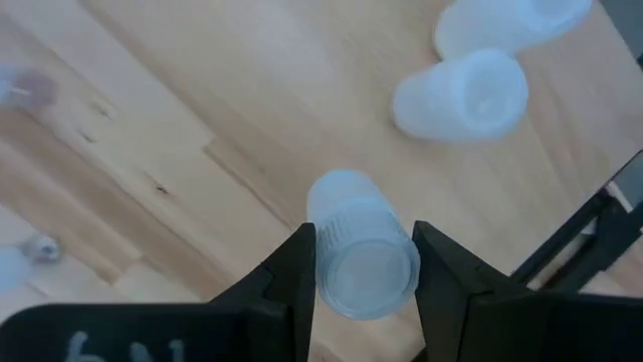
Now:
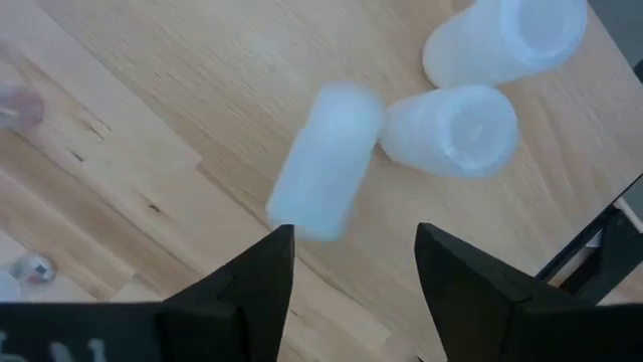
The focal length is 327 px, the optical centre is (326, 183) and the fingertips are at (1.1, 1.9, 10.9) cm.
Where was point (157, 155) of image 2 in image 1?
[166, 137]
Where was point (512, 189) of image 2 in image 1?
[517, 163]
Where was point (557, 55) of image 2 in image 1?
[565, 23]
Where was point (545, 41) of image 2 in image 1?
[554, 11]
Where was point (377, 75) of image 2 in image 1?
[390, 52]
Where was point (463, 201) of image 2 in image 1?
[470, 174]
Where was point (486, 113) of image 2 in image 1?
[499, 77]
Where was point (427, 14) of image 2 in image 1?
out of view
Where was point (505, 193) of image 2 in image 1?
[510, 167]
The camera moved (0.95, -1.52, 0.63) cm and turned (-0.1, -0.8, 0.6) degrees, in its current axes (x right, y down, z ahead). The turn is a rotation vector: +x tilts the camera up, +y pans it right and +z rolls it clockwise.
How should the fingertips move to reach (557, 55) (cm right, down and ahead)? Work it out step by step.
Same point in image 1: (565, 23)
Lens distortion: small
Corrected for the turn = (565, 23) rotated by (0.1, 0.8, -0.6) degrees = (571, 18)
Shift in y = 18 - 55 = -37 px
Pixels from centre = 18 - 183 = -165 px
Depth = (focal length * move down - pixels from centre * move ahead) / shift = (327 * (-1.52) - (-165) * 0.63) / (-37) = (-497.04 - (-103.95)) / (-37) = -393.09 / (-37) = 10.6 cm
Right of the camera = (x - centre x) * depth / focal length = (557 - 326) * 10.6 / 327 = 7.5 cm
Down from the camera = (y - centre y) * depth / focal length = (55 - 183) * 10.6 / 327 = -4.1 cm
From the fingertips = (right, down, depth) - fingertips = (7.5, -4.1, 10.6) - (1.1, 1.9, 10.9) = (6.4, -6.0, -0.3) cm
Would closing now pinch that exact spot? no
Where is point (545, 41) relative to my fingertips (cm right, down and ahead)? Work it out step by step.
Same point in image 1: (554, 11)
Lens distortion: small
Corrected for the turn = (554, 11) rotated by (0.1, 0.8, -0.6) degrees = (559, 6)
Shift in y = 6 - 41 = -35 px
Pixels from centre = 6 - 183 = -177 px
Depth = (focal length * move down - pixels from centre * move ahead) / shift = (327 * (-1.52) - (-177) * 0.63) / (-35) = (-497.04 - (-111.51)) / (-35) = -385.53 / (-35) = 11.0 cm
Right of the camera = (x - centre x) * depth / focal length = (545 - 326) * 11.0 / 327 = 7.4 cm
Down from the camera = (y - centre y) * depth / focal length = (41 - 183) * 11.0 / 327 = -4.8 cm
From the fingertips = (right, down, depth) - fingertips = (7.4, -4.8, 11.0) - (1.1, 1.9, 10.9) = (6.3, -6.7, 0.1) cm
Would closing now pinch that exact spot? no
